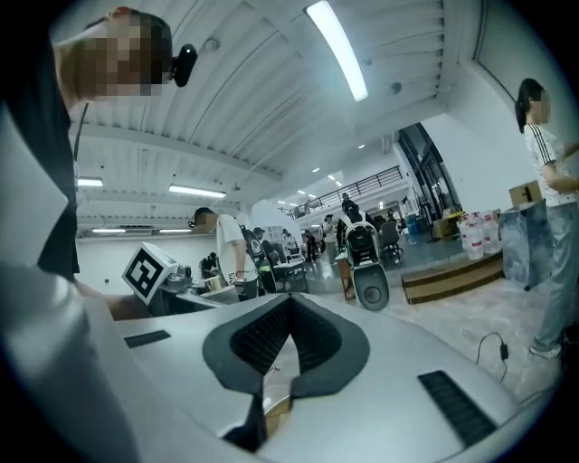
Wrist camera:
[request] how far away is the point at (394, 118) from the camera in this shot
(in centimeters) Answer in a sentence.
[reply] Seen from the camera, the point at (394, 118) lies at a depth of 173.2 cm.
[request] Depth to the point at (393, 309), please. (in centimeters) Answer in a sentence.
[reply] Seen from the camera, the point at (393, 309) lies at a depth of 133.6 cm.
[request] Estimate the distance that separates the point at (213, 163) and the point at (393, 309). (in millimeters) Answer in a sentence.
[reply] In the real scene, the point at (213, 163) and the point at (393, 309) are separated by 3448 mm, point to point.
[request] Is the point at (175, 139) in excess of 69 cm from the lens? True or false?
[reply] True.
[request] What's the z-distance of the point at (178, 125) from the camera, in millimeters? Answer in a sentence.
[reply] The camera is separated from the point at (178, 125) by 1257 mm.
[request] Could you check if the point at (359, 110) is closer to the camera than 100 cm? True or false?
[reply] False.
